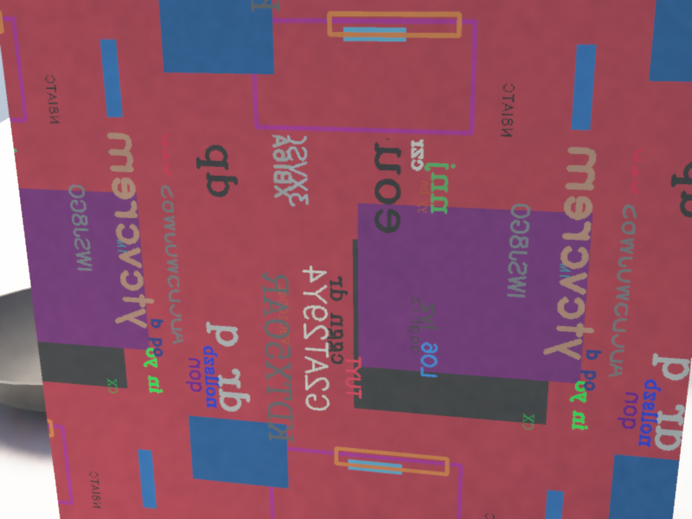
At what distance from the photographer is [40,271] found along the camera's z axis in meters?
0.33

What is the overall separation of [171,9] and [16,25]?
2.07 inches

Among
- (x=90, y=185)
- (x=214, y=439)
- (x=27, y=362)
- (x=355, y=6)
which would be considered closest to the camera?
(x=355, y=6)

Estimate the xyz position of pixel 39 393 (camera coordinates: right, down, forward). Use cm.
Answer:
(-16.8, 7.3, 51.9)

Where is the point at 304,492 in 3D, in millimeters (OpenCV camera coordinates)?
(-15, 82, 332)

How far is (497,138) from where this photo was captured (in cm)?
27.9

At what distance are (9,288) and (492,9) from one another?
1.978ft

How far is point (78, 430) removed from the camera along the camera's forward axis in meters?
0.34

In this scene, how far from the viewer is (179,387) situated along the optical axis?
32.9 cm

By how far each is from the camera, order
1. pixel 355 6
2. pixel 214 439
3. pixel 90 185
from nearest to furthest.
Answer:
pixel 355 6
pixel 90 185
pixel 214 439

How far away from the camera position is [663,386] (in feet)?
0.96

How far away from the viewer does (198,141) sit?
29.8 centimetres

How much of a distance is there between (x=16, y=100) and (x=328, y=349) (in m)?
0.13

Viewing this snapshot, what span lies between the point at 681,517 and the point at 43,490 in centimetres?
32.0

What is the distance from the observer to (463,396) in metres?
0.31

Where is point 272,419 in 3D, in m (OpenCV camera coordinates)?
(-0.025, 0.055, 0.326)

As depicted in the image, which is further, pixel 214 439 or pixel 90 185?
pixel 214 439

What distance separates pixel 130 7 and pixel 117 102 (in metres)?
0.03

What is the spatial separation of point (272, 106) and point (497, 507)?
0.500 ft

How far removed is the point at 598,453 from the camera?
30.5 centimetres

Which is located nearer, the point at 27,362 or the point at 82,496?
the point at 82,496

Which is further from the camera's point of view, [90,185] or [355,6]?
[90,185]

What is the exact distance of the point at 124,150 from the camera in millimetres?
305
